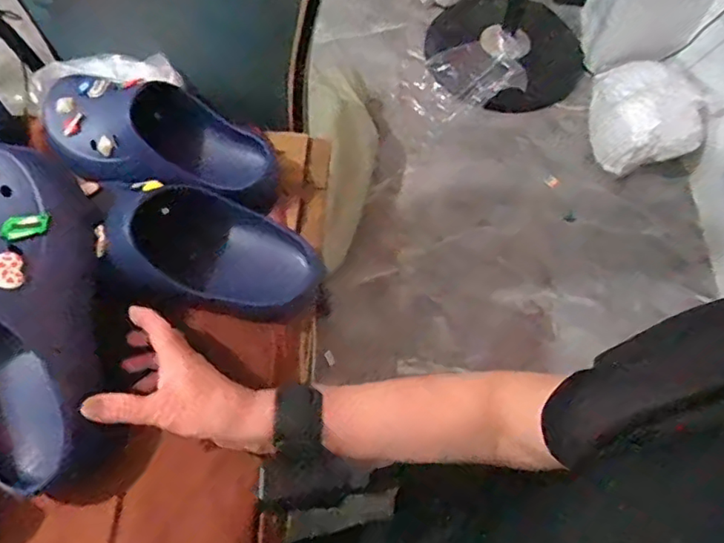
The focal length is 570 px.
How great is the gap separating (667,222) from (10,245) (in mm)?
1117

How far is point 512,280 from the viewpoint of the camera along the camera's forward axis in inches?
43.84

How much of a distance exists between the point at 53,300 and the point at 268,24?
325 mm

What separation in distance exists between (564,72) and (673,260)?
461 millimetres

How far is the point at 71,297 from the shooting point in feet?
1.452

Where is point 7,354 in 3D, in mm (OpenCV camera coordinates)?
(-260, 61, 412)

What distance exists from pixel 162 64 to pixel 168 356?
1.073 ft

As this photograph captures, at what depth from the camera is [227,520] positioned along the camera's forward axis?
17.17 inches

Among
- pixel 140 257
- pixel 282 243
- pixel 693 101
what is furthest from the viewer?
pixel 693 101

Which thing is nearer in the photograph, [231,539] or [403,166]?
[231,539]

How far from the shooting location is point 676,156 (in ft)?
3.661

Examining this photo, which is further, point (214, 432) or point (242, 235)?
point (242, 235)

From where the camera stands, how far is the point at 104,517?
0.444 metres

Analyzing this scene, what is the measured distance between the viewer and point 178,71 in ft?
1.949

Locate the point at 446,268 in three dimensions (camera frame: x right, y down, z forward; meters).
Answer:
(0.165, -0.005, 1.113)

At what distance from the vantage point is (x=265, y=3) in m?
0.536

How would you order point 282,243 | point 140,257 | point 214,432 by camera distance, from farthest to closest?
point 282,243
point 140,257
point 214,432

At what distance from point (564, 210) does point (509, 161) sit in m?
0.151

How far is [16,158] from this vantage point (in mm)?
456

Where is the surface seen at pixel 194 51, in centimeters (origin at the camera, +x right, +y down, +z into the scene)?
(-17.1, -22.5, 57.8)

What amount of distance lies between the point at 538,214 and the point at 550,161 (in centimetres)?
10.9

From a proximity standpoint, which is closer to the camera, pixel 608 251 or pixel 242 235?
pixel 242 235

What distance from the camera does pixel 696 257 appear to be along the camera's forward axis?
1073 mm
